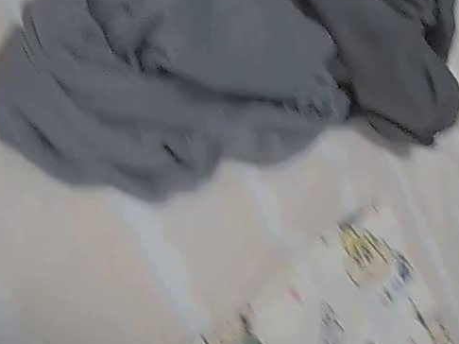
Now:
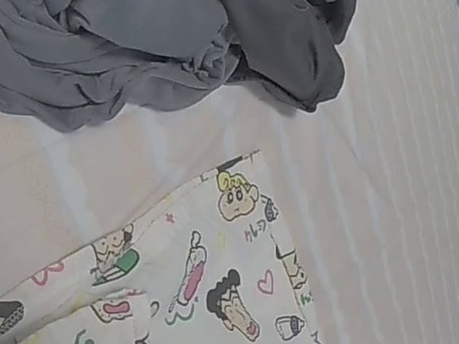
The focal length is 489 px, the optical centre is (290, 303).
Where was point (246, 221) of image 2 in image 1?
[379, 285]
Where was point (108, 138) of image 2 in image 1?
[207, 205]
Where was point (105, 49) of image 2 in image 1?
[190, 94]
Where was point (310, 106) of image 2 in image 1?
[428, 140]
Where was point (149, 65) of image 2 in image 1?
[246, 109]
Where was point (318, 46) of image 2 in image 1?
[431, 69]
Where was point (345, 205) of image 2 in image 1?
out of view
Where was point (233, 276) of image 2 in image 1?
out of view
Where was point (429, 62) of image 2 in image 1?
out of view
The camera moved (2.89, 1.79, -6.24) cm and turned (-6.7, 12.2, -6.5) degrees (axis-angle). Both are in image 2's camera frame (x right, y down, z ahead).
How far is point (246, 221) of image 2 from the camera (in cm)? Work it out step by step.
Match in image 1: (379, 285)
Lens distortion: small
Without the rotation = (379, 285) rotated by (6.7, -12.2, 6.5) degrees = (279, 232)
Disparity in x = 279 - 246 = 33 px
Pixels from centre = 279 - 290 = -11 px
Depth = (focal length * move right - pixels from centre * move ahead) / disparity = (489 * 2.89 - (-11) * (-6.24)) / 33 = (1413.21 - 68.64) / 33 = 1344.57 / 33 = 40.7 cm
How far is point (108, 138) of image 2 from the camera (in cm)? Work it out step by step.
Match in image 1: (207, 205)
Lens distortion: too large to triangulate
Estimated depth ~ 28.9 cm
